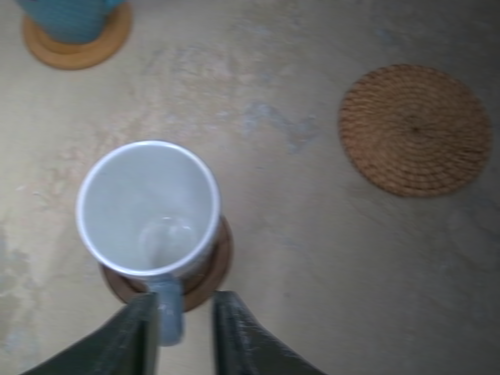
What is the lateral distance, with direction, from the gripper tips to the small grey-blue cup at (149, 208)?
0.029 m left
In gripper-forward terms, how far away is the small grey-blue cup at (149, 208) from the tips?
0.107 m
